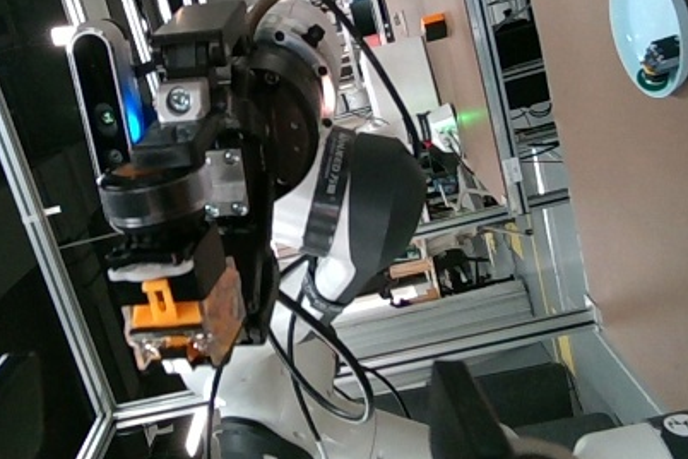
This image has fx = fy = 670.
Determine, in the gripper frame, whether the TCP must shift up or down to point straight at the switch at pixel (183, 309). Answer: down
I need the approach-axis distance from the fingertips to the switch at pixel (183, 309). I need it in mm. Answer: 111 mm
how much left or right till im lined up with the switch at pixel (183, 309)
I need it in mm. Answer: 30 mm to the left
